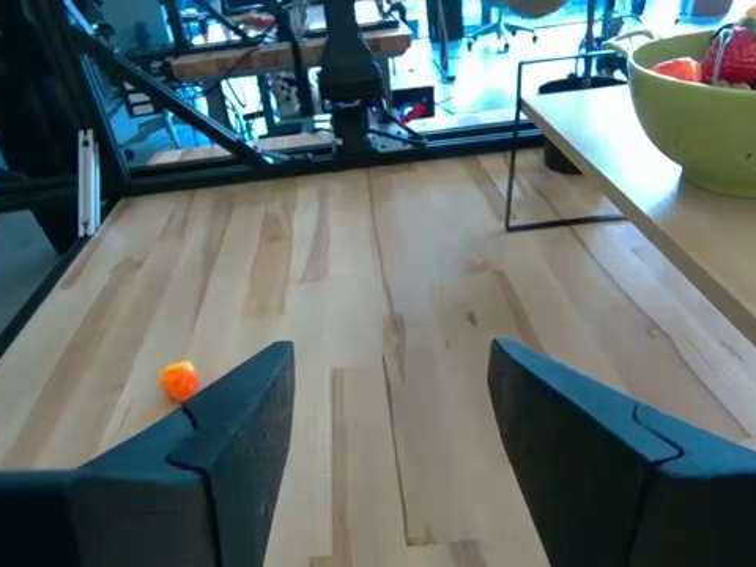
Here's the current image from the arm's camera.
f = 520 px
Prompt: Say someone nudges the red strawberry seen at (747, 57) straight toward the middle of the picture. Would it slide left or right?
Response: left

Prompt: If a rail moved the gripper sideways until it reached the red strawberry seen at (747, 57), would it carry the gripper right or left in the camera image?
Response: right

